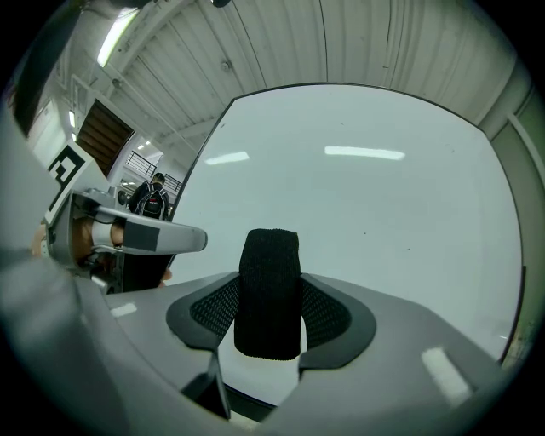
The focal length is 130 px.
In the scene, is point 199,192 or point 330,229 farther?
point 199,192

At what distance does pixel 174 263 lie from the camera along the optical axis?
0.238 meters

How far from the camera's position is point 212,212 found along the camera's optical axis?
9.73 inches

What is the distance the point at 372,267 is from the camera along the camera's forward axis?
14.5 centimetres

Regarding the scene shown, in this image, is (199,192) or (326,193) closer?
(326,193)

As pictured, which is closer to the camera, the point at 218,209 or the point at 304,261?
the point at 304,261

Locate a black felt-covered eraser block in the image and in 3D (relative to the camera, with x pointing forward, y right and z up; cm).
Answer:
(268,290), at (9.0, -0.4, -5.7)

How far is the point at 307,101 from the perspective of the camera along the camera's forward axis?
10.81 inches

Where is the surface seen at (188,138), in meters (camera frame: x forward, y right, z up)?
(1.916, -1.561, 1.427)

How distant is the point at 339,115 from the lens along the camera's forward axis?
0.766ft

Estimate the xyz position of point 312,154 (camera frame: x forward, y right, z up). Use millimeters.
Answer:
(222, 74, 114)

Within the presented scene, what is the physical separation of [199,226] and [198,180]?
126 mm

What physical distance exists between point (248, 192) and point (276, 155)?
0.307 feet

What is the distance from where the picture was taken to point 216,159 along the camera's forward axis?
0.295 metres

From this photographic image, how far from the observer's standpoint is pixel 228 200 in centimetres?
24.4

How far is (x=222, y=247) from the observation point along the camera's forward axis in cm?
21.8

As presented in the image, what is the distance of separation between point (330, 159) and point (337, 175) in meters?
0.036

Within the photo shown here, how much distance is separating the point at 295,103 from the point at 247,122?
5.59 inches
